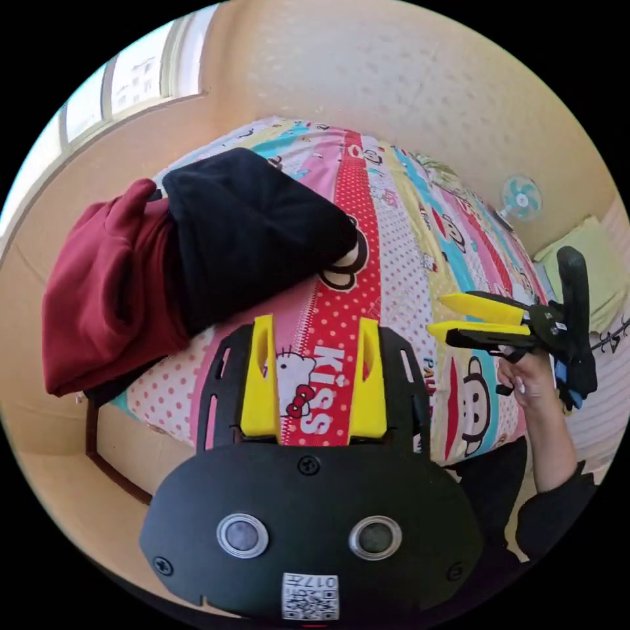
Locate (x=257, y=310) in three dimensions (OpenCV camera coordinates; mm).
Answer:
(-82, -16, 241)

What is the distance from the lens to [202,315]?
0.639ft

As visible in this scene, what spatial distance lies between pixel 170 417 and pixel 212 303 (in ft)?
0.503

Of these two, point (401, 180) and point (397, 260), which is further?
point (401, 180)

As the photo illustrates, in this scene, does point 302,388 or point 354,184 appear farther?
point 354,184

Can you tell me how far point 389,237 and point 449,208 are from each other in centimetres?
52.0

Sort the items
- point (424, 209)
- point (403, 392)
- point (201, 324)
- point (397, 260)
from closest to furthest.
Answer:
point (403, 392), point (201, 324), point (397, 260), point (424, 209)

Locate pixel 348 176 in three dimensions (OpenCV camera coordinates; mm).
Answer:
(87, -424, 438)

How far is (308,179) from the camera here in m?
0.385

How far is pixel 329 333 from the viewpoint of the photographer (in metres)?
0.248

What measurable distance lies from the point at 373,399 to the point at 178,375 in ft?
0.748

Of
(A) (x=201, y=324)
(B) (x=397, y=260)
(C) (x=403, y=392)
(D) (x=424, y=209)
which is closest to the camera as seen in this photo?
(C) (x=403, y=392)

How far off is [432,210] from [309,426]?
69.2cm

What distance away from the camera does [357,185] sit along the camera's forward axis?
425mm

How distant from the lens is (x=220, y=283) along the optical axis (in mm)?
190

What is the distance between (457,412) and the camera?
0.237 metres

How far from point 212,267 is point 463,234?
0.748m

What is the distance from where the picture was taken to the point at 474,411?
24.2cm

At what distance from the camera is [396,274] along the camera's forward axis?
12.56 inches

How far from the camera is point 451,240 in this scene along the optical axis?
1.446 ft

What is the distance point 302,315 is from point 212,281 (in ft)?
0.403

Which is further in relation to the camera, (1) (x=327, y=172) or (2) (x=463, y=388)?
(1) (x=327, y=172)

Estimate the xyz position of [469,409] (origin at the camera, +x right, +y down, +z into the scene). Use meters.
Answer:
(0.271, 0.157, 0.242)
